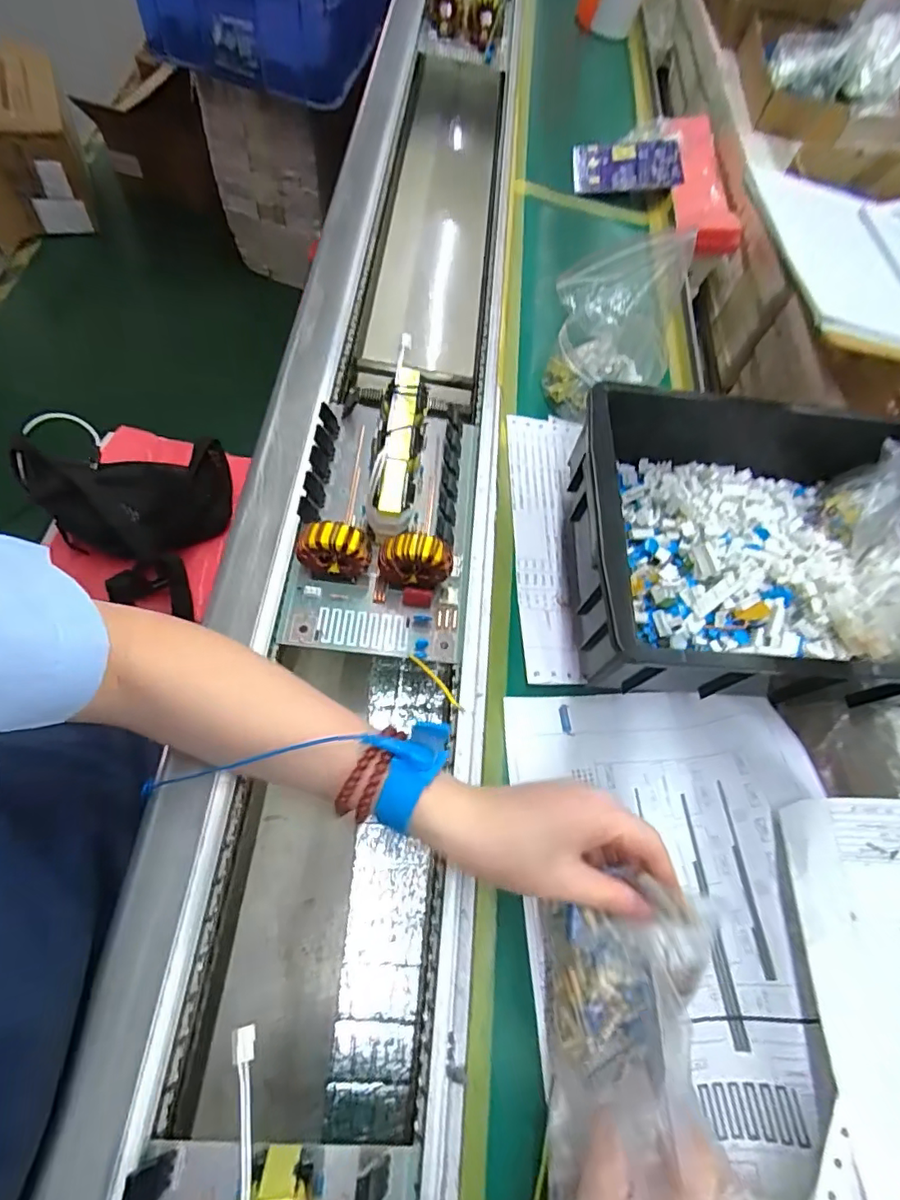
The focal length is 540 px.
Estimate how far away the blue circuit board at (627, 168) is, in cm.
65.7
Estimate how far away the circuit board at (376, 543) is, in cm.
40.6
